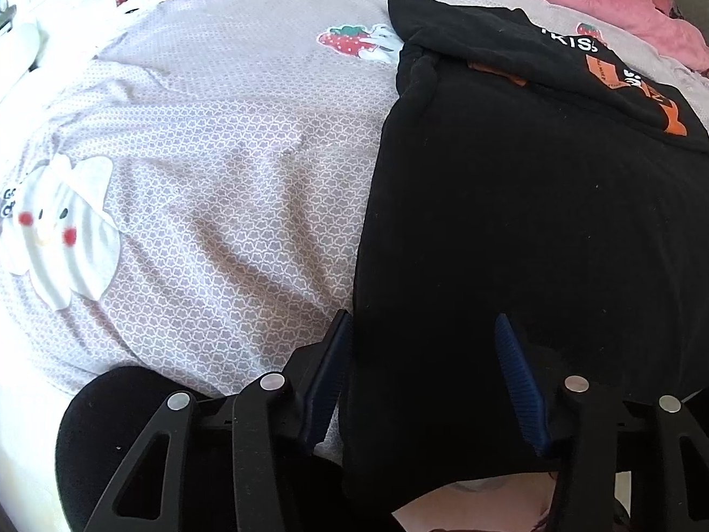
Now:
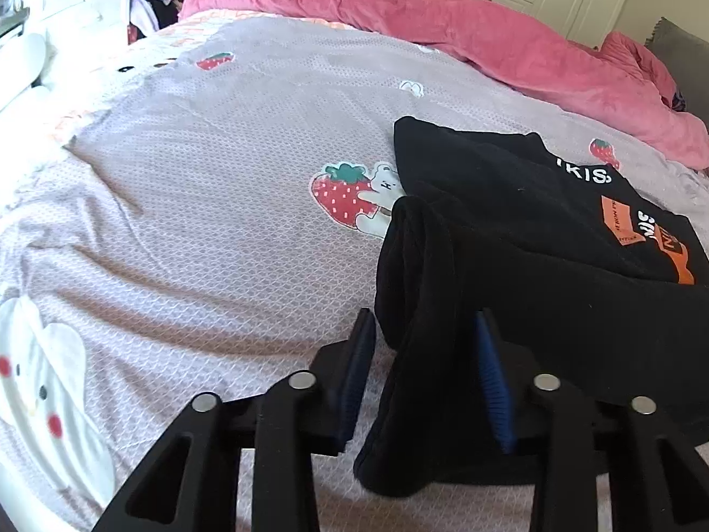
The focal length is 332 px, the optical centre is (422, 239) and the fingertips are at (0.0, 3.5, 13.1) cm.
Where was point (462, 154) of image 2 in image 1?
[449, 12]
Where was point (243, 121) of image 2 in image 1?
[254, 12]
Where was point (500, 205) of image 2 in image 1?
[484, 38]
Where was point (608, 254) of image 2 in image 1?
[594, 88]
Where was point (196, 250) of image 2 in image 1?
[221, 79]
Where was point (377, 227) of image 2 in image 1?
[377, 57]
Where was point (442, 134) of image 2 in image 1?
[431, 2]
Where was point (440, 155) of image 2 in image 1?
[429, 12]
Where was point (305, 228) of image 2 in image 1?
[315, 57]
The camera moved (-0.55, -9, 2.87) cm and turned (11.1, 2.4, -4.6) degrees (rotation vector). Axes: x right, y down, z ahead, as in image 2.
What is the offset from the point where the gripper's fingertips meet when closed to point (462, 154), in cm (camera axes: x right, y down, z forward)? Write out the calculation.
In image 1: (449, 12)
Lens distortion: too large to triangulate
Depth by eye: about 27.5 cm
Right of the camera: about 3.3 cm
Down from the camera: about -7.2 cm
From the fingertips = (right, down, depth) - fingertips = (3.3, -7.2, 27.5) - (0.0, 3.5, 13.1) = (3.3, -10.7, 14.4) cm
If I closed now, would that point be between the fingertips? no
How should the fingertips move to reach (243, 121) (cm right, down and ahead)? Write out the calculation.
In image 1: (254, 12)
Lens distortion: too large to triangulate
Depth by eye: about 25.8 cm
Right of the camera: about -16.4 cm
Down from the camera: about -10.7 cm
From the fingertips = (right, down, depth) - fingertips = (-16.4, -10.7, 25.8) - (0.0, 3.5, 13.1) = (-16.4, -14.2, 12.7) cm
If I closed now, would that point be between the fingertips? no
